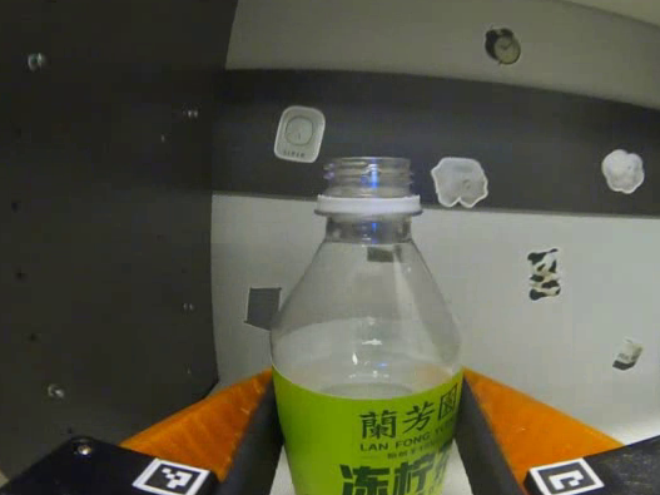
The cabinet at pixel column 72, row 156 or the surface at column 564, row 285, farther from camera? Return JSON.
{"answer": "surface at column 564, row 285"}
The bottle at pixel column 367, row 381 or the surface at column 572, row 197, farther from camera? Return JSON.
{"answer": "surface at column 572, row 197"}
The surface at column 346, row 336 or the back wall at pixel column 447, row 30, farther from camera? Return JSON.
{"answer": "back wall at pixel column 447, row 30"}
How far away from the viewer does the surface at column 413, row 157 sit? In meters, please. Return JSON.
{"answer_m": 0.30}
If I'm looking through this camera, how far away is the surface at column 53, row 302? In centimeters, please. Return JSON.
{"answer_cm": 14}
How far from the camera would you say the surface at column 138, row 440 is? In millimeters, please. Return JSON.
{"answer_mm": 95}
